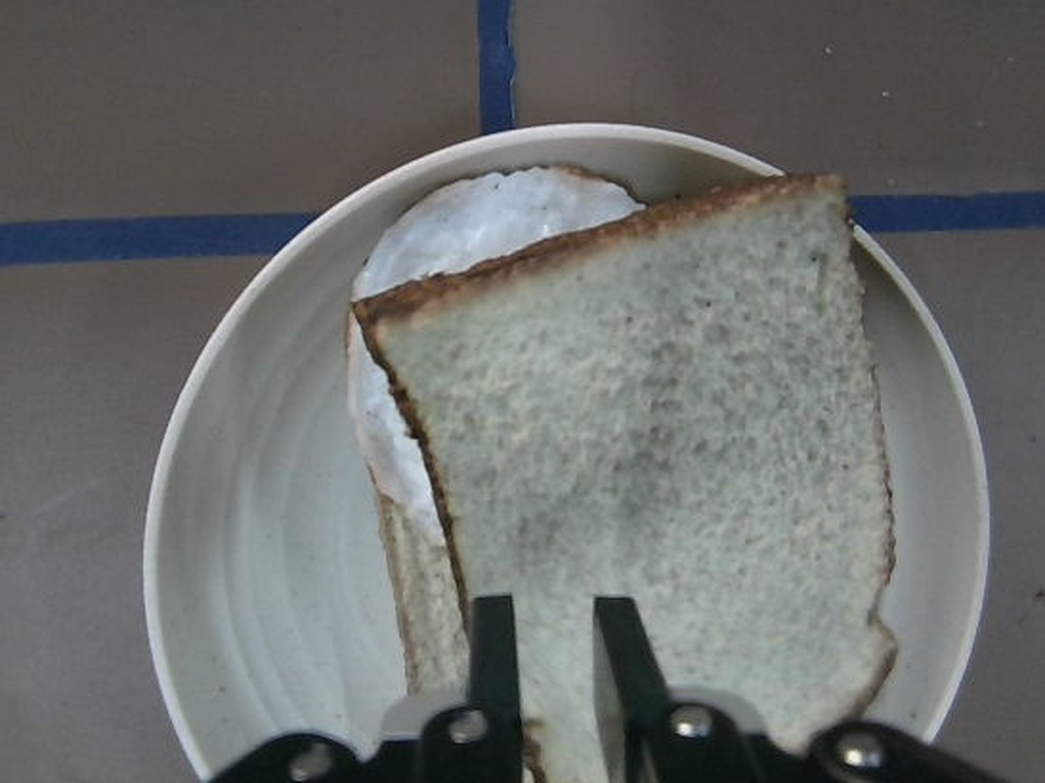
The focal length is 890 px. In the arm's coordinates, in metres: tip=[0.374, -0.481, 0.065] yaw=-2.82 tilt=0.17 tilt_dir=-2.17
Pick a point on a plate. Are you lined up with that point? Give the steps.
Plate: pixel (256, 522)
Where the gripper would land: (530, 608)
Error right in the picture ≈ -0.060 m
Error up in the picture ≈ 0.014 m
Picture right, in the arm's axes = (cos(yaw), sin(yaw)) = (cos(-2.82), sin(-2.82)) = (-0.949, -0.316)
Picture up, in the arm's axes = (-sin(yaw), cos(yaw)) = (0.316, -0.949)
Move = error right * picture right + error up * picture up = -0.060 * (-0.949, -0.316) + 0.014 * (0.316, -0.949) = (0.061, 0.006) m
Target = tip + move = (0.374, -0.481) + (0.061, 0.006) = (0.435, -0.475) m
Distance to move = sqrt(0.061^2 + 0.006^2) = 0.061 m
Lined up (within 0.02 m)? 0.061 >= 0.02, so no
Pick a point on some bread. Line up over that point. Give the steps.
Bread: pixel (658, 445)
Where the gripper would land: (530, 608)
Error right in the picture ≈ 0.027 m
Error up in the picture ≈ 0.033 m
Picture right, in the arm's axes = (cos(yaw), sin(yaw)) = (cos(-2.82), sin(-2.82)) = (-0.949, -0.316)
Picture up, in the arm's axes = (-sin(yaw), cos(yaw)) = (0.316, -0.949)
Move = error right * picture right + error up * picture up = 0.027 * (-0.949, -0.316) + 0.033 * (0.316, -0.949) = (-0.015, -0.040) m
Target = tip + move = (0.374, -0.481) + (-0.015, -0.040) = (0.359, -0.521) m
Distance to move = sqrt((-0.015)^2 + (-0.040)^2) = 0.043 m
Lined up before moving (within 0.02 m)? 0.043 >= 0.02, so no
